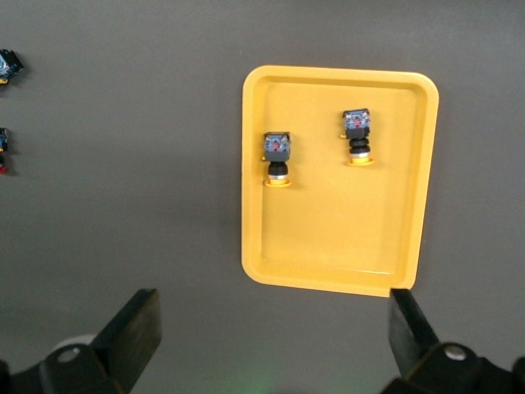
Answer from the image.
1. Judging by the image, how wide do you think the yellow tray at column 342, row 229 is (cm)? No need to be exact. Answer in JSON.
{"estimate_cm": 26}
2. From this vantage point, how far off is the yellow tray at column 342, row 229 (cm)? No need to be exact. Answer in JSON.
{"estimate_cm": 60}
